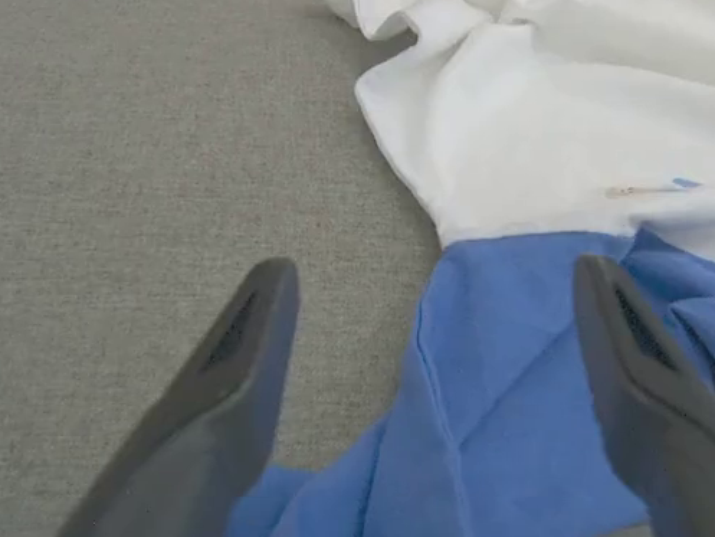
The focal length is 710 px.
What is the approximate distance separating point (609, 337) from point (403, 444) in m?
0.09

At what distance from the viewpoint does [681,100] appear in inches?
11.46

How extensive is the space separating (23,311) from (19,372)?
20 mm

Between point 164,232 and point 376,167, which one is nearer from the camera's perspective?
point 164,232

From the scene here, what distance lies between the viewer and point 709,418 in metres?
0.07

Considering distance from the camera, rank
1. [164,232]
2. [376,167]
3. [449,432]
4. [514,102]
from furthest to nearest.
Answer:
[514,102] → [376,167] → [164,232] → [449,432]

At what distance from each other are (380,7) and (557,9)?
0.08 m

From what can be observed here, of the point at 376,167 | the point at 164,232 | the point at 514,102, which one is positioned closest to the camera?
the point at 164,232

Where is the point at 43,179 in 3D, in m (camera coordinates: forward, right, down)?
(0.246, -0.107, -0.031)

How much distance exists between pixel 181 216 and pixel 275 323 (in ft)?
0.49

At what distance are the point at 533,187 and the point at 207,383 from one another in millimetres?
195

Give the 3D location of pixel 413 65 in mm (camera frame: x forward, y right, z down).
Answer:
(281, 23, -83)

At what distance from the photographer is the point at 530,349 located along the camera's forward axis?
19.3 centimetres

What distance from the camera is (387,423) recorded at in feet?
0.58

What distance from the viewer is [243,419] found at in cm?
8.7

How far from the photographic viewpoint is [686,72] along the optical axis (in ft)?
0.98

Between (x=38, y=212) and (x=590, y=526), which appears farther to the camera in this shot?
(x=38, y=212)

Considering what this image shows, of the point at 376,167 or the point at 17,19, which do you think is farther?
the point at 17,19

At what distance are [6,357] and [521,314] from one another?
142mm

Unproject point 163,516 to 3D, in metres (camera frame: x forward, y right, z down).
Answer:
(0.072, -0.019, 0.024)

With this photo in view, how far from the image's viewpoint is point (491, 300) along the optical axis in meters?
0.20

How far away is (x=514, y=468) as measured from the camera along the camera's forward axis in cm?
18.0

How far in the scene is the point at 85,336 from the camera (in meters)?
0.21
